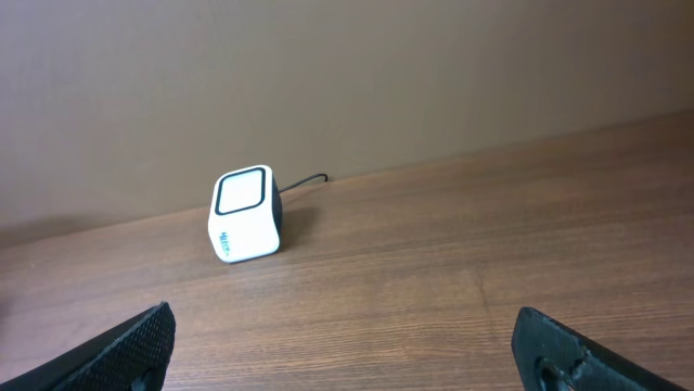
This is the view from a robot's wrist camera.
Which is at a greater distance from the camera, pixel [183, 290] or pixel [178, 78]?

pixel [178, 78]

Pixel [51, 181] is how far from the camera?

69.0 centimeters

Which sits in front relative to the camera, pixel [93, 160] or pixel [163, 54]?

pixel [163, 54]

What's the distance from my viewpoint to pixel [658, 207]?

36.8 centimeters

